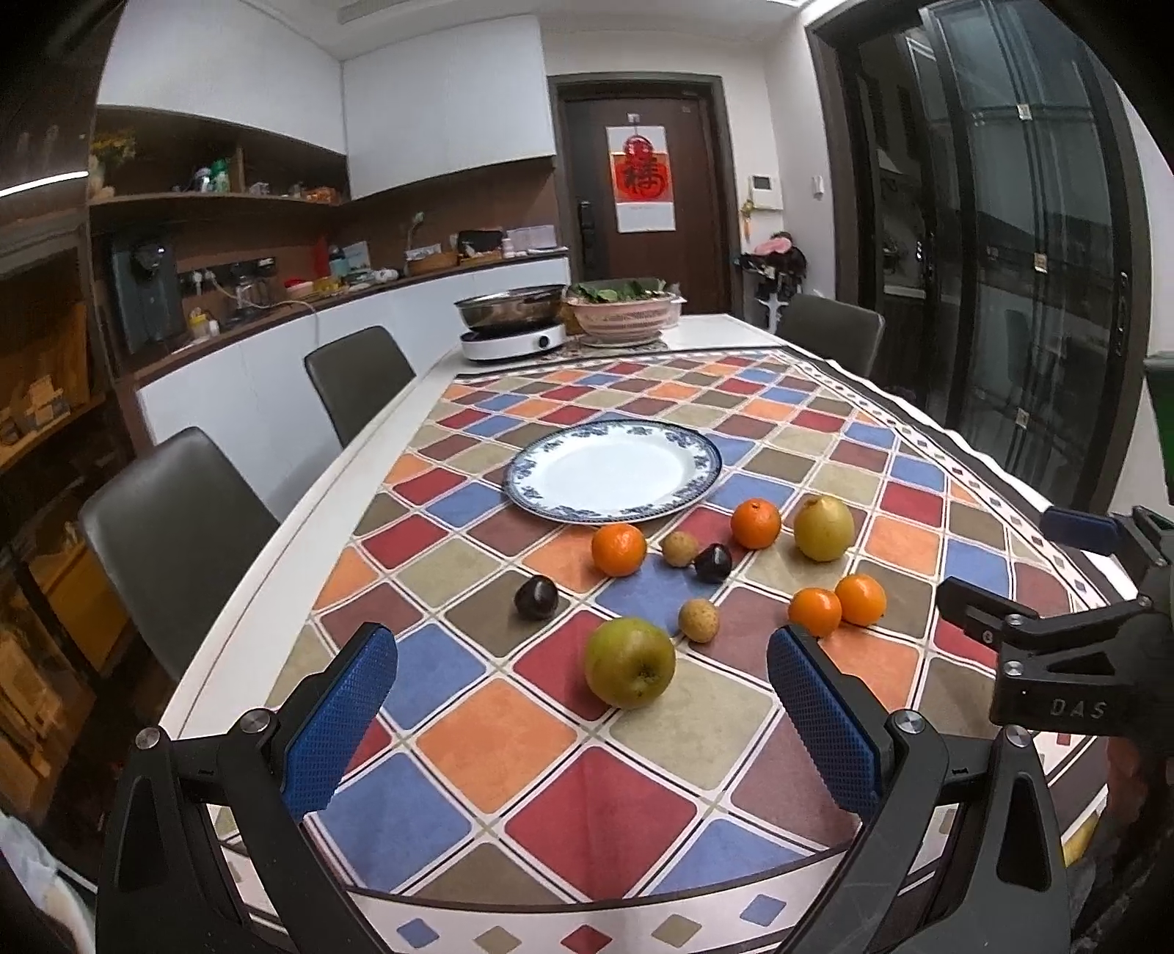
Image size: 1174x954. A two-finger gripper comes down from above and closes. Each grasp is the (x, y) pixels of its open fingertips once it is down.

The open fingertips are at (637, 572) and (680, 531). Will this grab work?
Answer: No

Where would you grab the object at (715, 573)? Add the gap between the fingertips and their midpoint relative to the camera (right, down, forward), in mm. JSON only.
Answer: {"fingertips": [[658, 550], [737, 580]], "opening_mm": 65, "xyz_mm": [83, 48, 317]}

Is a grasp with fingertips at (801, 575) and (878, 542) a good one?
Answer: No

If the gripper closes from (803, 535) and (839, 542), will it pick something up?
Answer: No

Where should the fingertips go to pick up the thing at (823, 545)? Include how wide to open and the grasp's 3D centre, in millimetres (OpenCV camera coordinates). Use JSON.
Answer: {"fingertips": [[783, 533], [858, 543]], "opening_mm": 62, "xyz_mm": [181, 30, 306]}

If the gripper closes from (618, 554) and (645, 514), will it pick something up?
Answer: No

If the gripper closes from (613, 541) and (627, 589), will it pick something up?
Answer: Yes

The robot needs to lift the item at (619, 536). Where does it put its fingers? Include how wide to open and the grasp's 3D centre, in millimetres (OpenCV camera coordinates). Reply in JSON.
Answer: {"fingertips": [[585, 569], [654, 559]], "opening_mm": 51, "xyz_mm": [28, 48, 326]}

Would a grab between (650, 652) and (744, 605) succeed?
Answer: No

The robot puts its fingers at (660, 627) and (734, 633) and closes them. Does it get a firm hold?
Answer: Yes

